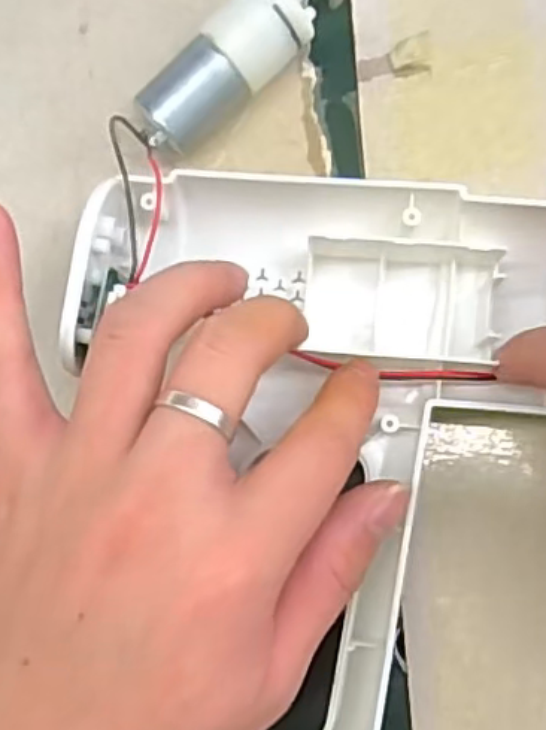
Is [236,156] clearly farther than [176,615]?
Yes

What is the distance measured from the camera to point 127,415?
0.194 meters

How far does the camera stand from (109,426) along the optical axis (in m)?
0.193

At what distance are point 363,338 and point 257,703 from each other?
116 millimetres

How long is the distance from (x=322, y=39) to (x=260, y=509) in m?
0.170

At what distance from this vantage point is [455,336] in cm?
26.3

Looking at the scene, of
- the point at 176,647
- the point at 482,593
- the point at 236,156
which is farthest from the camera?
the point at 236,156

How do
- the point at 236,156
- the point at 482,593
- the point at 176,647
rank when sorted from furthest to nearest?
the point at 236,156 > the point at 482,593 > the point at 176,647

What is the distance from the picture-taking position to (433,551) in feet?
0.844

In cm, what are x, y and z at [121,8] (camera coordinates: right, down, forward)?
(-5.1, -12.1, 29.0)

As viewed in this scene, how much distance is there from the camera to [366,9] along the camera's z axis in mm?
280

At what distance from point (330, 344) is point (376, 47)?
0.100m

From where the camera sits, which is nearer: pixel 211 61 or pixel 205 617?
pixel 205 617

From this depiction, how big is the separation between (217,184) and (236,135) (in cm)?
3.2

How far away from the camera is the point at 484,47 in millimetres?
275

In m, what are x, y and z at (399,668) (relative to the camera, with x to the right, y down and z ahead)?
(0.039, 0.093, 0.254)

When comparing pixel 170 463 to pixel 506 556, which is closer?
pixel 170 463

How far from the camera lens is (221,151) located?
28.1 centimetres

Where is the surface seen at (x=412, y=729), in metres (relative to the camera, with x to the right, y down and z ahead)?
(0.043, 0.112, 0.252)

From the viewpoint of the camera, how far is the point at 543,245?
25.2 cm

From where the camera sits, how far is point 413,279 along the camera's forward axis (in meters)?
0.264

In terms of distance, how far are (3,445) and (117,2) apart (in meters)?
0.168

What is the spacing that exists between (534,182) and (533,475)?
9.3cm
